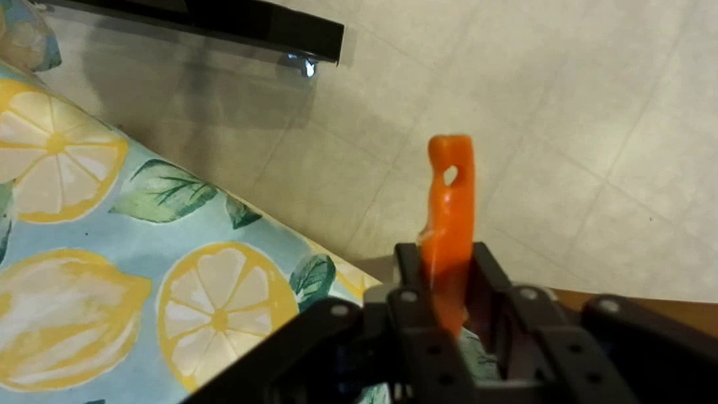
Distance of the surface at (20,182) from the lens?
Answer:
About 23.7 centimeters from the camera.
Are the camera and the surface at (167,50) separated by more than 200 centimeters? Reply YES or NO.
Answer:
NO
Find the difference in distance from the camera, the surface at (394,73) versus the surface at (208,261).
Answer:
81.1 centimeters.
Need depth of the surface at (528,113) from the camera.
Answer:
Looks like 110.6 centimeters.
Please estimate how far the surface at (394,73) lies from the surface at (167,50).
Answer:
I'd say 47.0 centimeters.
